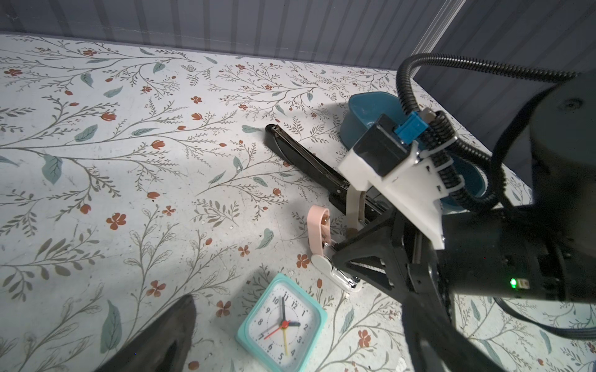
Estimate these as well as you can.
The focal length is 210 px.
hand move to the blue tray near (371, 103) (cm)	15.3 right, then 3.8 up, then 38.4 forward
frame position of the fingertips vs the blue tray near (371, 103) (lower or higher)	lower
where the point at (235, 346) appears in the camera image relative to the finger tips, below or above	below
